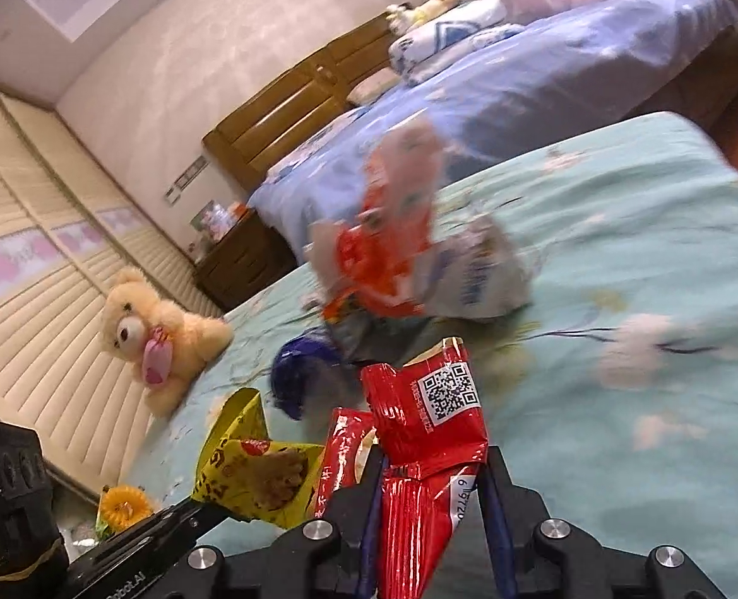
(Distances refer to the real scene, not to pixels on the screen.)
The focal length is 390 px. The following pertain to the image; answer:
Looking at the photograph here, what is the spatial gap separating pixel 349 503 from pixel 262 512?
0.098m

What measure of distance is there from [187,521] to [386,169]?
182 mm

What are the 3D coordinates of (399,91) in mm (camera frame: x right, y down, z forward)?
(111, -1054, 1770)

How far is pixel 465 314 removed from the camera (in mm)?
186

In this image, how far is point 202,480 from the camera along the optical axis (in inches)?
5.99

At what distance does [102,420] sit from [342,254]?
805mm

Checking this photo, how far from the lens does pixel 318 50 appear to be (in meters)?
2.177

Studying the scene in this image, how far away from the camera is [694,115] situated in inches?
28.15

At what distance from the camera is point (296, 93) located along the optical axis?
2214mm

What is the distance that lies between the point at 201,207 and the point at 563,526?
2563mm

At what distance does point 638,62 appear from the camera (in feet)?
1.894

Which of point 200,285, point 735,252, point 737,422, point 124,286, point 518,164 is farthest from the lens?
point 200,285

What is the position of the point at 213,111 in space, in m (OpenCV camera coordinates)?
(-1.015, -1.213, 2.144)

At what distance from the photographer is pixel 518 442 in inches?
5.58

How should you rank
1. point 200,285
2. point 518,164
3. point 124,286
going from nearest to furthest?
point 518,164
point 124,286
point 200,285

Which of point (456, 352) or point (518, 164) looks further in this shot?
point (518, 164)

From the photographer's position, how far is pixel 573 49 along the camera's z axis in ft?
1.873

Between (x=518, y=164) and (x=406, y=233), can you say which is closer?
(x=406, y=233)

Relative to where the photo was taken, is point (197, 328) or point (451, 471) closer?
point (451, 471)

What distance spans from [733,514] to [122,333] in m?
0.646

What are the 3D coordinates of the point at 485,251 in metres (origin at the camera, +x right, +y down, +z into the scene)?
(0.054, -0.023, 0.178)

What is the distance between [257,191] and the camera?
7.117 feet

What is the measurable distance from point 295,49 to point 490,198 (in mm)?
2521
